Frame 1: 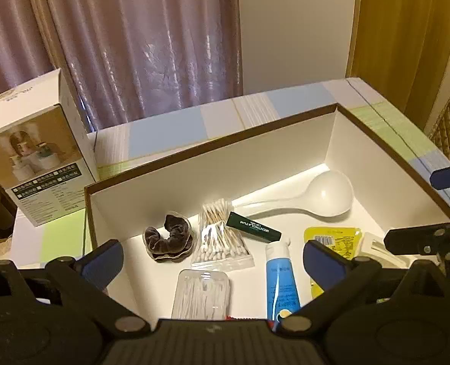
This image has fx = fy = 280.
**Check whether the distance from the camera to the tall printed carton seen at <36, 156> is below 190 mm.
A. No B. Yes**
A. No

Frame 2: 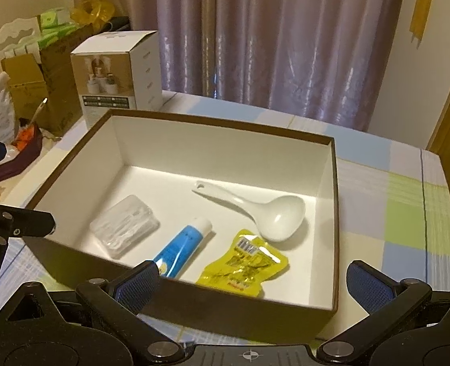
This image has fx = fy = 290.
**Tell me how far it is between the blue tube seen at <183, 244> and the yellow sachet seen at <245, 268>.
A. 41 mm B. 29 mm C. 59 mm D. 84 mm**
D. 84 mm

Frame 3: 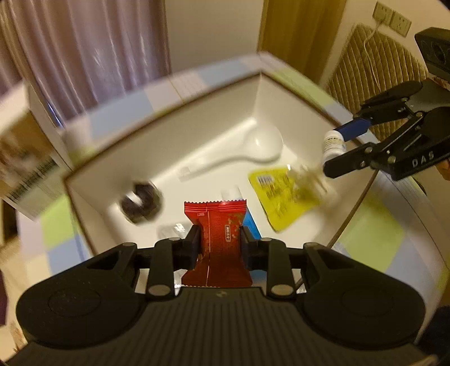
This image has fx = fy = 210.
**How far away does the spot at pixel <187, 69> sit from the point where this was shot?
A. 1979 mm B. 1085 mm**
B. 1085 mm

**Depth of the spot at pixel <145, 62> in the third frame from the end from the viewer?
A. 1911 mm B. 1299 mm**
B. 1299 mm

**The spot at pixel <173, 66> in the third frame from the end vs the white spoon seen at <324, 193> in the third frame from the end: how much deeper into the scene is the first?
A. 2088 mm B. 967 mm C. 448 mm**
B. 967 mm

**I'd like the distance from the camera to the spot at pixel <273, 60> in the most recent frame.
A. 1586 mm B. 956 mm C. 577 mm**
C. 577 mm

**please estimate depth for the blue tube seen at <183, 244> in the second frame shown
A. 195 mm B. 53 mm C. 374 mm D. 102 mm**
C. 374 mm

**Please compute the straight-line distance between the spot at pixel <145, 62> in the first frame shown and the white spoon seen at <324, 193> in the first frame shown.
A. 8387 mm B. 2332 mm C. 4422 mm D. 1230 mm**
D. 1230 mm

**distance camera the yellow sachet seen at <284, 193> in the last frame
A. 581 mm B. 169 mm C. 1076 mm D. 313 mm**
D. 313 mm

